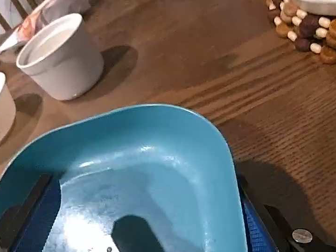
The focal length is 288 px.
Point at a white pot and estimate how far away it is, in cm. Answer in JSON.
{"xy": [62, 59], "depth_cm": 26.0}
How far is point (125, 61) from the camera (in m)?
0.30
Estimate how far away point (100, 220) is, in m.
0.14
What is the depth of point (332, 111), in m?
0.15
